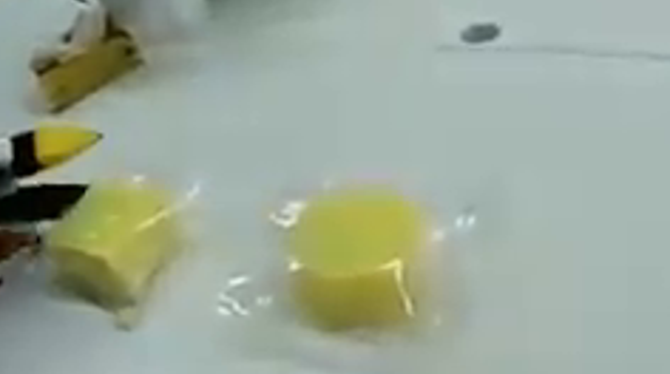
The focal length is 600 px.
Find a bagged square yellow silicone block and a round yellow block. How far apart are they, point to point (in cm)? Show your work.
Bagged square yellow silicone block: at (109, 250), depth ≈ 37.6 cm
Round yellow block: at (361, 242), depth ≈ 33.1 cm
Gap in the image plane ≈ 16.9 cm
Depth gap = 37.6 − 33.1 = 4.5 cm
Total distance = √(gap in the image plane² + depth gap²) = √(16.9² + 4.5²) = 17.5 cm
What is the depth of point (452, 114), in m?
0.47
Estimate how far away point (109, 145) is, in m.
0.57
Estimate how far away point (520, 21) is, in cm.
56.5
